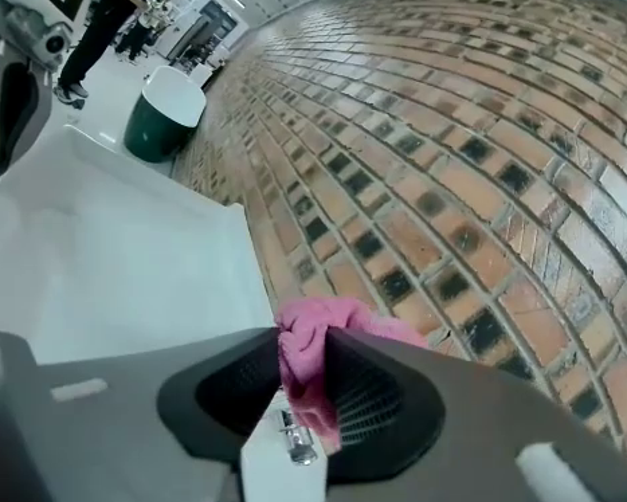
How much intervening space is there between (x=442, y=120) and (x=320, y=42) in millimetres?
911

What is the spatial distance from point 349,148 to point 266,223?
0.270 metres

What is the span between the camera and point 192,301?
0.363 m

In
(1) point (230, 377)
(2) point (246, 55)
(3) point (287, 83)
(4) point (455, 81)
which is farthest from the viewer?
(2) point (246, 55)

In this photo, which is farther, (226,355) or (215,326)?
(215,326)

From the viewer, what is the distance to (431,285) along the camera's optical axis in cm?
26.0

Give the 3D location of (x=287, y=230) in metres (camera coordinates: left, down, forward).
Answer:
(0.057, -0.046, 0.450)

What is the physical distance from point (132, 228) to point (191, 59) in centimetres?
445.6

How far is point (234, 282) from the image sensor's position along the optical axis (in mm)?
428

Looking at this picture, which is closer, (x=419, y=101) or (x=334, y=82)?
(x=419, y=101)

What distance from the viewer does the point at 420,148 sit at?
0.314 meters

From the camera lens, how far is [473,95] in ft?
0.874

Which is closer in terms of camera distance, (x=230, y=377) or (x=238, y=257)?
(x=230, y=377)

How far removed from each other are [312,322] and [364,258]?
0.764ft

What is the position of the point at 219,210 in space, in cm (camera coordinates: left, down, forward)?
(26.7, -11.3, 53.4)

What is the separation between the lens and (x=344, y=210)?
37.7cm

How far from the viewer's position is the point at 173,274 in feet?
1.209

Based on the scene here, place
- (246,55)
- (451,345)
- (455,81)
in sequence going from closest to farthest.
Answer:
(451,345) → (455,81) → (246,55)

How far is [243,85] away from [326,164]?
137.3cm

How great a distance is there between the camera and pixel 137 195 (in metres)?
0.356

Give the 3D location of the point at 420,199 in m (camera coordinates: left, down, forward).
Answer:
(-0.171, -0.079, 0.297)

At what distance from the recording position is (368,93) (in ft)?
1.385

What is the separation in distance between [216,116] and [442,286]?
5.773ft
